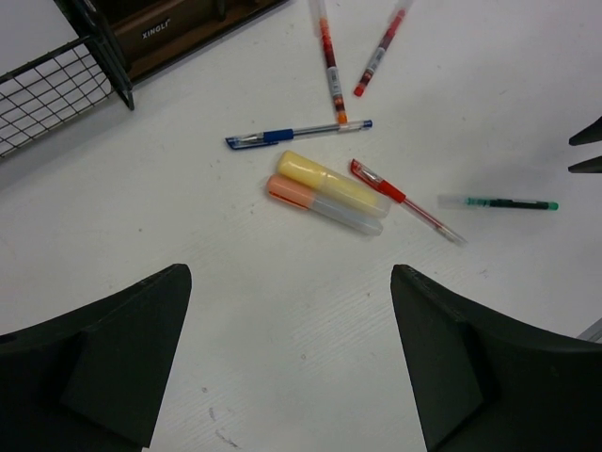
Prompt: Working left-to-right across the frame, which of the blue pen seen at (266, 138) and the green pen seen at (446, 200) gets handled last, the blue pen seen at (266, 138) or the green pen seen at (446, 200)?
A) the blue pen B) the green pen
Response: B) the green pen

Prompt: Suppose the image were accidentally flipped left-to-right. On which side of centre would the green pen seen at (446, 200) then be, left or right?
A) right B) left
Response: B) left

